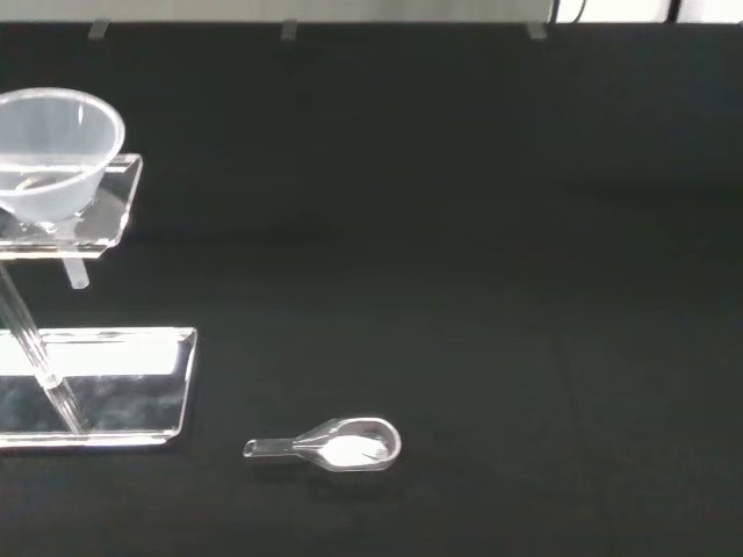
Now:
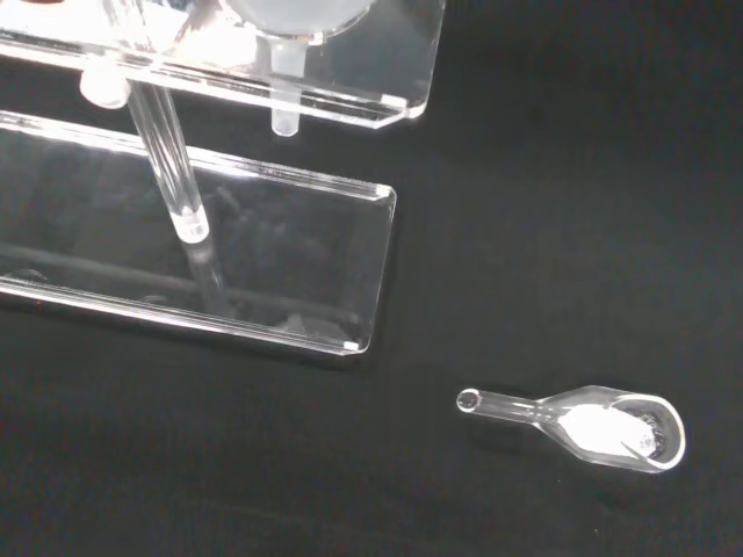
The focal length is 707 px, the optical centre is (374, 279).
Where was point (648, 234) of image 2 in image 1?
[373, 324]
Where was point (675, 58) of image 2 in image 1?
[383, 217]
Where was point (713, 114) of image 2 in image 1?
[411, 245]
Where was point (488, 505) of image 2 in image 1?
[271, 515]
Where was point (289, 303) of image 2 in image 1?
[123, 414]
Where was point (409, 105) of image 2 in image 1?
[109, 240]
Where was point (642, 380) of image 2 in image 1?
[375, 414]
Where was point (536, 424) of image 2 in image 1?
[297, 453]
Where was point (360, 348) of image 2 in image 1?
[174, 432]
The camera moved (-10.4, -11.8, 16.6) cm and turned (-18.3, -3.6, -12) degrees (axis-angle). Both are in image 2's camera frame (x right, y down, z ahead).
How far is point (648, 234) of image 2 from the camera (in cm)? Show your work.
Match in image 1: (373, 324)
Lens distortion: small
Corrected for the turn = (373, 324) rotated by (18.3, 3.6, 12) degrees = (433, 99)
Parallax in x = 433 - 648 = -215 px
Pixels from centre = 433 - 374 = 59 px
Depth = (focal length · move right - pixels from centre · move ahead) / parallax = (707 · (-10.4) - 59 · 16.6) / (-215) = (-7352.8 - 979.4) / (-215) = -8332.2 / (-215) = 38.8 cm
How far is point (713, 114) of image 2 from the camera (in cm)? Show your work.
Match in image 1: (411, 245)
Lens distortion: small
Corrected for the turn = (411, 245) rotated by (18.3, 3.6, 12) degrees = (492, 22)
Parallax in x = 492 - 713 = -221 px
Pixels from centre = 492 - 374 = 118 px
Depth = (focal length · move right - pixels from centre · move ahead) / parallax = (707 · (-10.4) - 118 · 16.6) / (-221) = (-7352.8 - 1958.8) / (-221) = -9311.6 / (-221) = 42.1 cm
